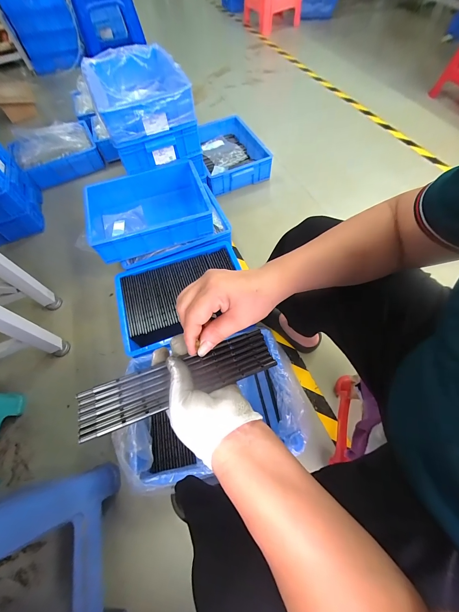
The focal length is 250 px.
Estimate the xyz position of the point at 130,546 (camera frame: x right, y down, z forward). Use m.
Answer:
(-0.231, 0.563, 0.592)

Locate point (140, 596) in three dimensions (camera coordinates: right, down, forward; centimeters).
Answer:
(-19.6, 64.3, 55.9)

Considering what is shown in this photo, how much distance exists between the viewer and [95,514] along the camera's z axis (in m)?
0.560

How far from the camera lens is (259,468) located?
0.711ft

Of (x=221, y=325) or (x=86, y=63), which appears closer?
(x=221, y=325)

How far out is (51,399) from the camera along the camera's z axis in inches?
30.44

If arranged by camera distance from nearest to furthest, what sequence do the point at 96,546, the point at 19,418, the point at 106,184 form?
the point at 96,546, the point at 19,418, the point at 106,184

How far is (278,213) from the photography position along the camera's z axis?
1.111 m

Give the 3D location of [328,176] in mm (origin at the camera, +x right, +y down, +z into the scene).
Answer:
(502, -653, 1276)

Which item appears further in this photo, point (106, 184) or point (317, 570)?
point (106, 184)

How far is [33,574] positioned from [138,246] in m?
0.898

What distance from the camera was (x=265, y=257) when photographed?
128.0cm

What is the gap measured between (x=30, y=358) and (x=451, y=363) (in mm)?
1058

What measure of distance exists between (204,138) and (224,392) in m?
1.488

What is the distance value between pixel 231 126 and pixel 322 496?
1.585 m

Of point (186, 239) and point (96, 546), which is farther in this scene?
point (186, 239)

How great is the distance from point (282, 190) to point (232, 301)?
1088mm

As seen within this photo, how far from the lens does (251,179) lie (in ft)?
3.879

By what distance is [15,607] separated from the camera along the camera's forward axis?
57.4cm

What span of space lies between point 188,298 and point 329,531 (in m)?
0.233

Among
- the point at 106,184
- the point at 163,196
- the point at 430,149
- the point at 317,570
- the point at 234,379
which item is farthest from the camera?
the point at 430,149

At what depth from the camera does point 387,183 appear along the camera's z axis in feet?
4.229

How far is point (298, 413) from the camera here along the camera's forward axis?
0.597 metres
